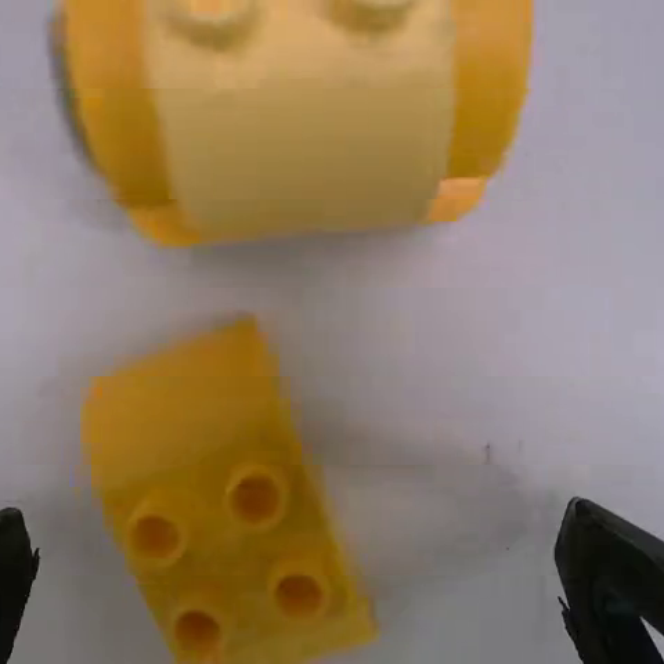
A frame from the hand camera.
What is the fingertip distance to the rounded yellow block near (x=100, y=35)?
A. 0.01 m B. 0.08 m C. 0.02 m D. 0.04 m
B.
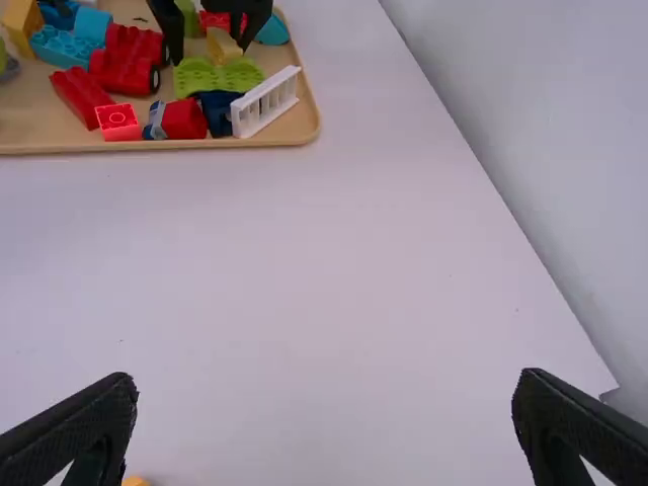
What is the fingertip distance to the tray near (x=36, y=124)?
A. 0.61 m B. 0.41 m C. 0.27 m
B.
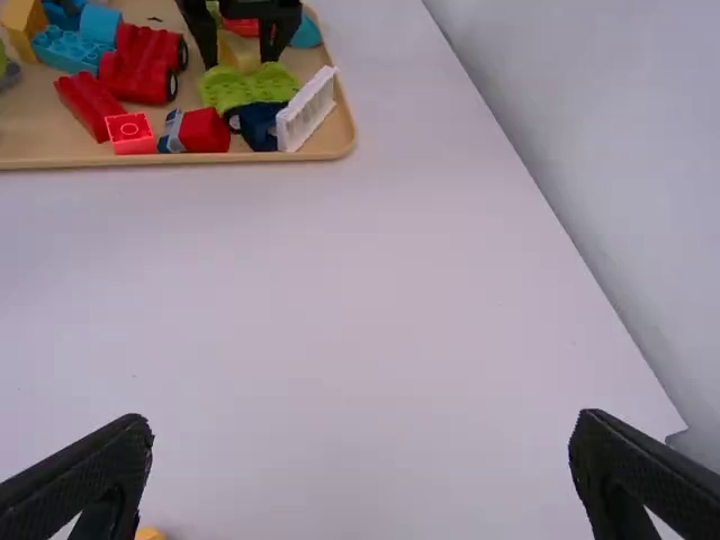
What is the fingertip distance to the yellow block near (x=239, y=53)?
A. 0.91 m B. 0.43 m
B.
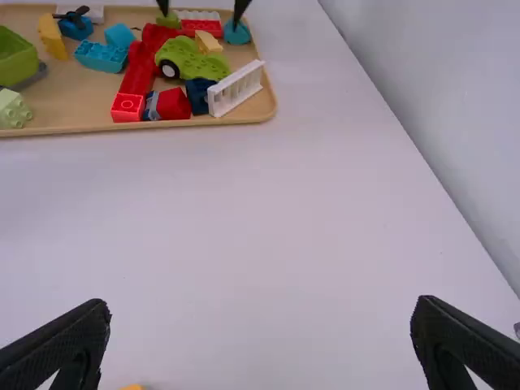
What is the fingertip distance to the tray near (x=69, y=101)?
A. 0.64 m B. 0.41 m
B.
